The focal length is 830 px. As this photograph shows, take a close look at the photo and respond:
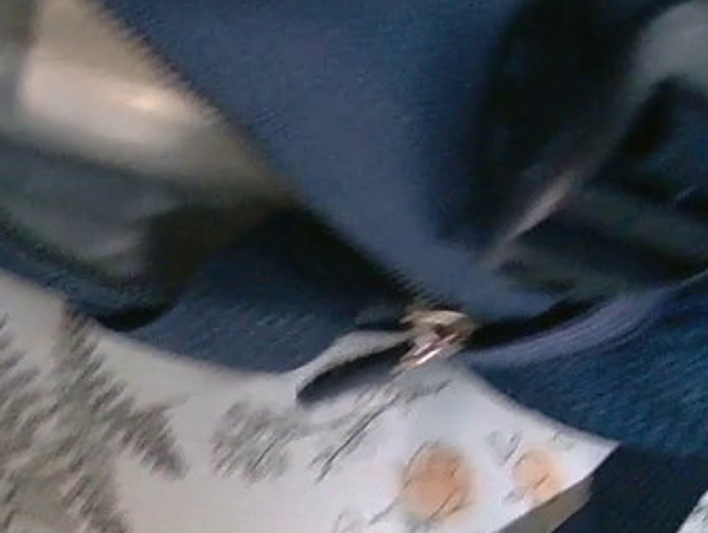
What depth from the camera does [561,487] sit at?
20.0cm

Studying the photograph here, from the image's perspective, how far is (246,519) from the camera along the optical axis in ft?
0.556

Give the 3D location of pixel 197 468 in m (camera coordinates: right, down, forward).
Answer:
(-0.033, 0.043, 0.169)

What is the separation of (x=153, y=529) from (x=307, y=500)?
0.112 feet

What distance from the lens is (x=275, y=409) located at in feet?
0.589

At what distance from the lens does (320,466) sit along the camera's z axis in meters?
0.179

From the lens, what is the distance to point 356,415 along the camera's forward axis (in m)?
0.186

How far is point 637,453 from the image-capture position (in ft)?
0.677

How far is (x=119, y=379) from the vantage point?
0.169 metres

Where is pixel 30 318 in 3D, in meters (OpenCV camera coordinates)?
(-0.067, 0.011, 0.166)

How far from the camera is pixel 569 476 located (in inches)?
7.95

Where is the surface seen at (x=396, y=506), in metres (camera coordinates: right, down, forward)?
(0.009, 0.054, 0.183)

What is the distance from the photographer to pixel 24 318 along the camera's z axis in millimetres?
165
